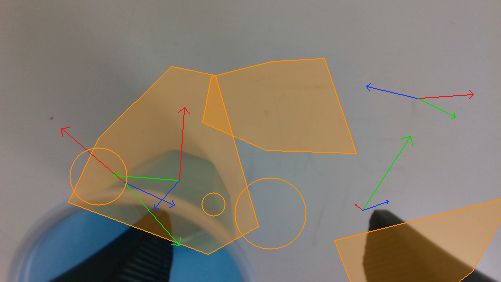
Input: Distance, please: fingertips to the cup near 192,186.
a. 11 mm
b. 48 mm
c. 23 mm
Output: b
